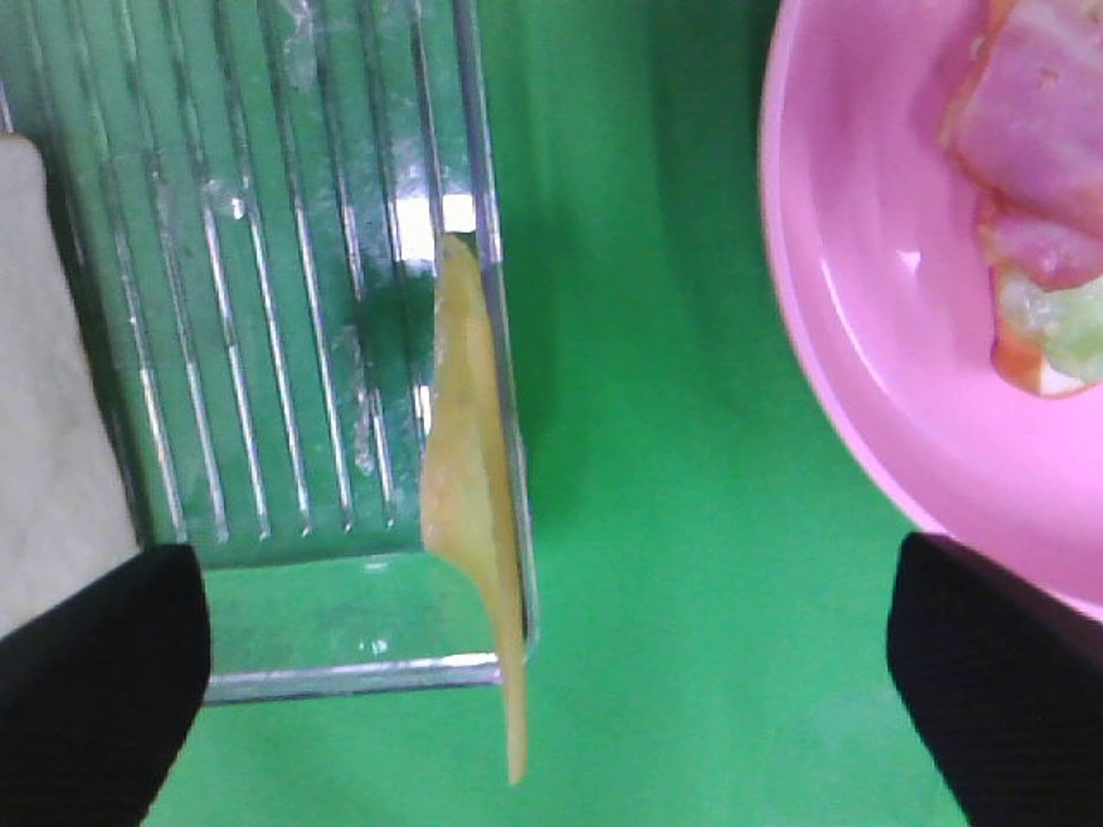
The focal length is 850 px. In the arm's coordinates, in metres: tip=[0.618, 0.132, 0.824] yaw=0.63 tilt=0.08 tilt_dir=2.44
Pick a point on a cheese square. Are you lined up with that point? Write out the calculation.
Cheese square: pixel (471, 464)
Going straight down, the gripper lands at: (549, 396)
Gap right in the image: about -0.018 m
Gap up in the image: about -0.009 m
Image right, in the arm's axes = (cos(yaw), sin(yaw)) = (cos(0.63), sin(0.63)) = (0.808, 0.589)
Image up, in the arm's axes = (-sin(yaw), cos(yaw)) = (-0.589, 0.808)
Move = gap right * image right + gap up * image up = -0.018 * (0.808, 0.589) + (-0.009) * (-0.589, 0.808) = (-0.009, -0.018) m
Target = tip + move = (0.618, 0.132) + (-0.009, -0.018) = (0.609, 0.114) m
Distance to move = sqrt((-0.009)^2 + (-0.018)^2) = 0.02012 m
Lined up (within 0.02 m)? 0.02012 >= 0.02, so no
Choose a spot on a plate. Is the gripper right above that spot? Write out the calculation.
Plate: pixel (864, 310)
Going straight down, the gripper lands at: (549, 396)
Gap right in the image: about 0.072 m
Gap up in the image: about 0.026 m
Image right, in the arm's axes = (cos(yaw), sin(yaw)) = (cos(0.63), sin(0.63)) = (0.808, 0.589)
Image up, in the arm's axes = (-sin(yaw), cos(yaw)) = (-0.589, 0.808)
Move = gap right * image right + gap up * image up = 0.072 * (0.808, 0.589) + 0.026 * (-0.589, 0.808) = (0.043, 0.063) m
Target = tip + move = (0.618, 0.132) + (0.043, 0.063) = (0.661, 0.195) m
Distance to move = sqrt(0.043^2 + 0.063^2) = 0.076 m
Lined up (within 0.02 m)? 0.076 >= 0.02, so no
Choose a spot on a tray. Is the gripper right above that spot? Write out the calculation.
Tray: pixel (261, 343)
Going straight down, the gripper lands at: (549, 396)
Gap right in the image: about -0.072 m
Gap up in the image: about 0.012 m
Image right, in the arm's axes = (cos(yaw), sin(yaw)) = (cos(0.63), sin(0.63)) = (0.808, 0.589)
Image up, in the arm's axes = (-sin(yaw), cos(yaw)) = (-0.589, 0.808)
Move = gap right * image right + gap up * image up = -0.072 * (0.808, 0.589) + 0.012 * (-0.589, 0.808) = (-0.065, -0.033) m
Target = tip + move = (0.618, 0.132) + (-0.065, -0.033) = (0.553, 0.099) m
Distance to move = sqrt((-0.065)^2 + (-0.033)^2) = 0.073 m
Lined up (within 0.02 m)? 0.073 >= 0.02, so no
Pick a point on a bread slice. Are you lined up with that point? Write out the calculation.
Bread slice: pixel (43, 398)
Going straight down, the gripper lands at: (549, 396)
Gap right in the image: about -0.114 m
Gap up in the image: about 0.003 m
Image right, in the arm's axes = (cos(yaw), sin(yaw)) = (cos(0.63), sin(0.63)) = (0.808, 0.589)
Image up, in the arm's axes = (-sin(yaw), cos(yaw)) = (-0.589, 0.808)
Move = gap right * image right + gap up * image up = -0.114 * (0.808, 0.589) + 0.003 * (-0.589, 0.808) = (-0.094, -0.065) m
Target = tip + move = (0.618, 0.132) + (-0.094, -0.065) = (0.524, 0.067) m
Distance to move = sqrt((-0.094)^2 + (-0.065)^2) = 0.114 m
Lined up (within 0.02 m)? 0.114 >= 0.02, so no
